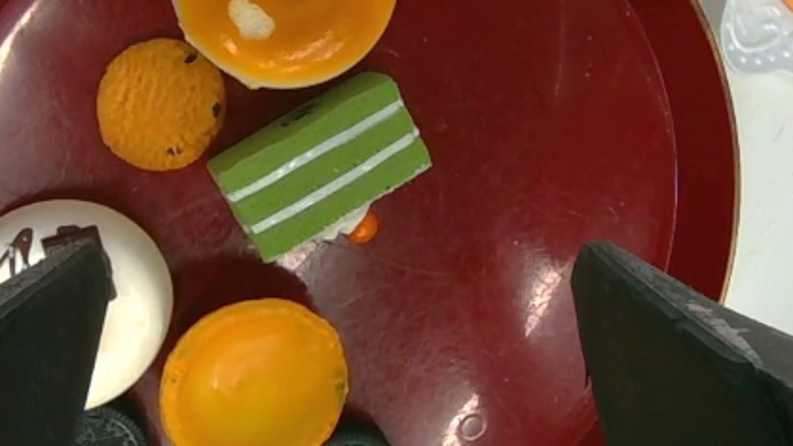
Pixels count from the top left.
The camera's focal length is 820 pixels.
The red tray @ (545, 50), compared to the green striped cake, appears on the right side in the image.
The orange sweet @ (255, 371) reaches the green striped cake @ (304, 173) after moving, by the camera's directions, 0.017 meters right, 0.065 meters up and 0.008 meters back.
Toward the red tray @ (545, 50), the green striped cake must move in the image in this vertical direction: up.
